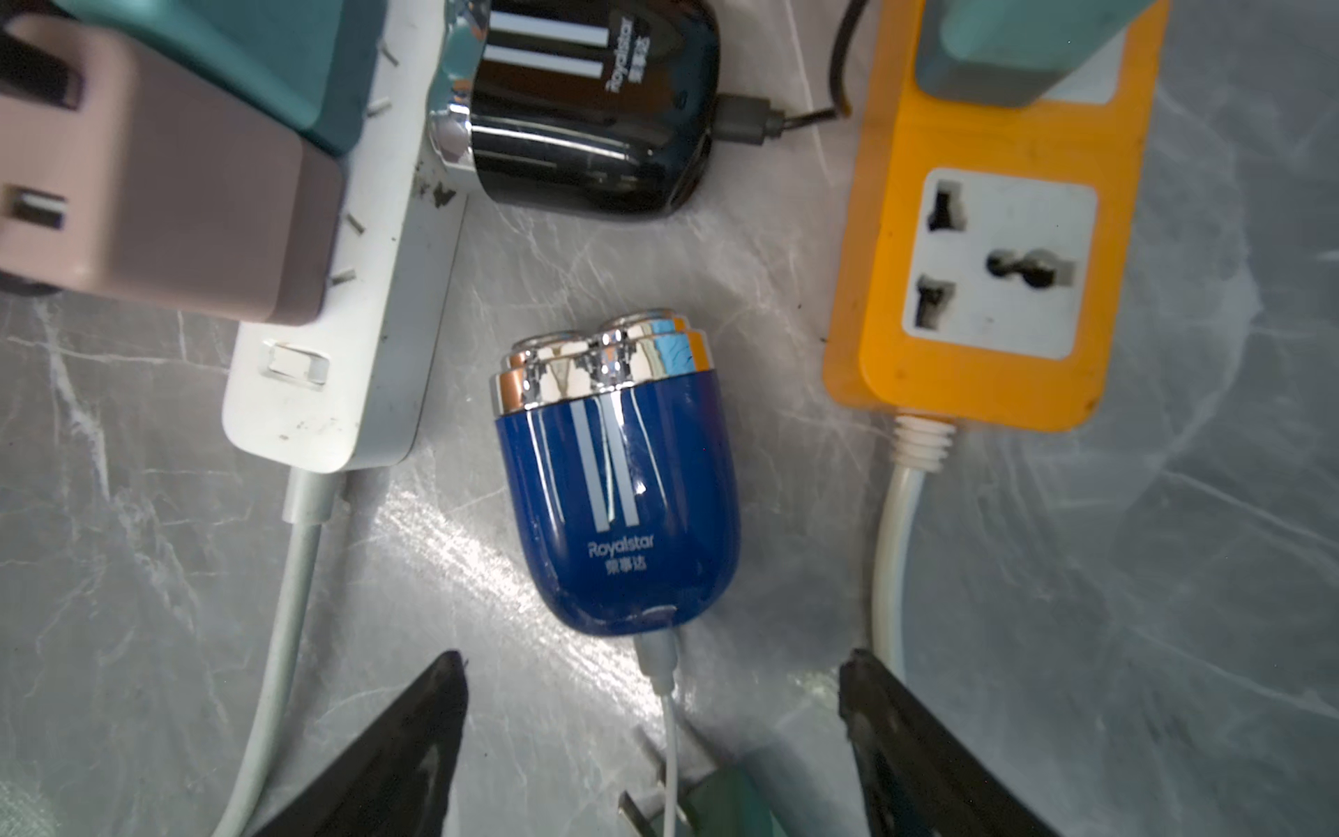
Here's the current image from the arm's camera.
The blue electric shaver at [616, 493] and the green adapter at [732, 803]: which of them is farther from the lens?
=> The green adapter sits farther back.
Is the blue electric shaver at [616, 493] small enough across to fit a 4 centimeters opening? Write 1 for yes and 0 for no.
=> 0
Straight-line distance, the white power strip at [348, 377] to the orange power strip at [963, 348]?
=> Looks like 14.6 centimeters.
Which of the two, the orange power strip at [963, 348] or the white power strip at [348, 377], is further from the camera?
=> I think the white power strip.
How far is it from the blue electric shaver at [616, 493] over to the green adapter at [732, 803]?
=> Around 8.9 centimeters, point to point.
